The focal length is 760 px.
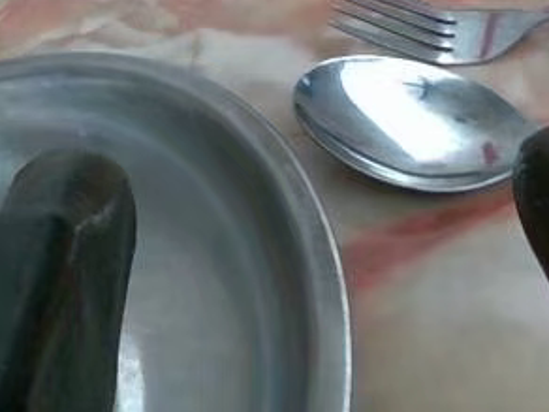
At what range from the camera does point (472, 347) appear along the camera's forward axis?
14.3 centimetres

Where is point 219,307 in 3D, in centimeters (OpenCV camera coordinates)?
(-1.2, 2.1, 16.0)

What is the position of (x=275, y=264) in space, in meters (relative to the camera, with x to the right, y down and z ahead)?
(0.000, 0.011, 0.147)

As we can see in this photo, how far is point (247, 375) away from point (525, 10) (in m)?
0.124

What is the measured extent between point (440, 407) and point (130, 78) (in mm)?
103

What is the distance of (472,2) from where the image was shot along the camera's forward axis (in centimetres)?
21.6

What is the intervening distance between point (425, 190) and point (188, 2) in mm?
133

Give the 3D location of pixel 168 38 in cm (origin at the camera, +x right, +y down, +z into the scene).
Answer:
(-3.4, -5.4, 24.5)

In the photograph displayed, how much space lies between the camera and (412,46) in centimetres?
20.4

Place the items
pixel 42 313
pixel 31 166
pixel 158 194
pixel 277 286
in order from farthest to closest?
pixel 158 194 > pixel 277 286 > pixel 31 166 > pixel 42 313

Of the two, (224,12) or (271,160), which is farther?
(224,12)

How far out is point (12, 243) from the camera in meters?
0.069

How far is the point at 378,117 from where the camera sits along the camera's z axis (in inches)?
6.45

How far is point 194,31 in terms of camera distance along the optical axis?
0.798 feet

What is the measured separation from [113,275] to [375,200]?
0.099 m

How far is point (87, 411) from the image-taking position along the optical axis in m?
0.071

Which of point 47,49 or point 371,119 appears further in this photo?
point 47,49

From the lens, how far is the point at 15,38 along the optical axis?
0.270m

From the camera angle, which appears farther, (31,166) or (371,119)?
(371,119)

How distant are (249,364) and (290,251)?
2.6 cm

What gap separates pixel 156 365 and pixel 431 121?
7.7 centimetres

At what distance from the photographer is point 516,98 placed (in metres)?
0.184

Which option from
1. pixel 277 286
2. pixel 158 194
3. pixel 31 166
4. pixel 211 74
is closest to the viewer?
pixel 31 166
